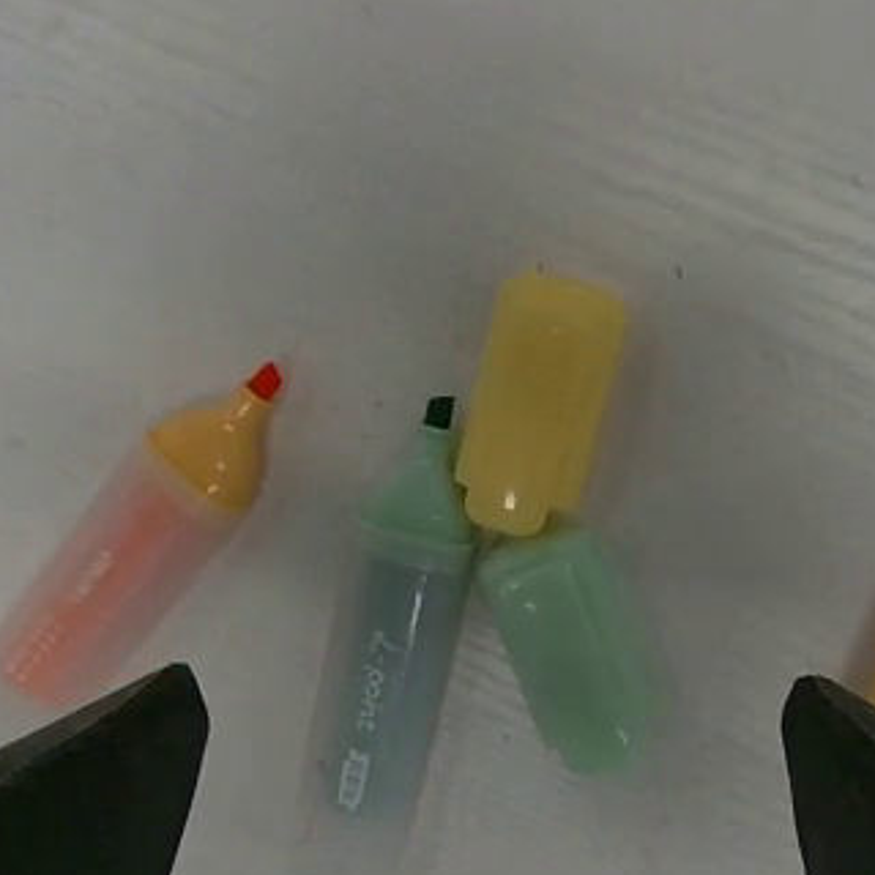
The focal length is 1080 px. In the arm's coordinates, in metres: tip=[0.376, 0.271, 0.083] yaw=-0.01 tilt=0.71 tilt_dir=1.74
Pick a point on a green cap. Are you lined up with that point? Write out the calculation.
Green cap: pixel (556, 597)
Where the gripper would land if it went straight down: (544, 619)
Offset right in the picture: about 0.002 m
Offset up in the picture: about 0.004 m
Picture right, in the arm's axes = (cos(yaw), sin(yaw)) = (cos(-0.01), sin(-0.01)) = (1.000, -0.010)
Picture up, in the arm's axes = (-sin(yaw), cos(yaw)) = (0.010, 1.000)
Move = offset right * picture right + offset up * picture up = 0.002 * (1.000, -0.010) + 0.004 * (0.010, 1.000) = (0.002, 0.004) m
Target = tip + move = (0.376, 0.271) + (0.002, 0.004) = (0.378, 0.275) m
Length of the move = sqrt(0.002^2 + 0.004^2) = 0.004 m
Lined up (within 0.02 m)? 0.004 < 0.02, so yes
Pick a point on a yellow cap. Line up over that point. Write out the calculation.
Yellow cap: pixel (550, 359)
Where the gripper would land if it went straight down: (544, 619)
Offset right in the picture: about 0.002 m
Offset up in the picture: about 0.047 m
Picture right, in the arm's axes = (cos(yaw), sin(yaw)) = (cos(-0.01), sin(-0.01)) = (1.000, -0.010)
Picture up, in the arm's axes = (-sin(yaw), cos(yaw)) = (0.010, 1.000)
Move = offset right * picture right + offset up * picture up = 0.002 * (1.000, -0.010) + 0.047 * (0.010, 1.000) = (0.002, 0.047) m
Target = tip + move = (0.376, 0.271) + (0.002, 0.047) = (0.378, 0.318) m
Length of the move = sqrt(0.002^2 + 0.047^2) = 0.047 m
Lined up before the move (within 0.02 m)? 0.047 >= 0.02, so no
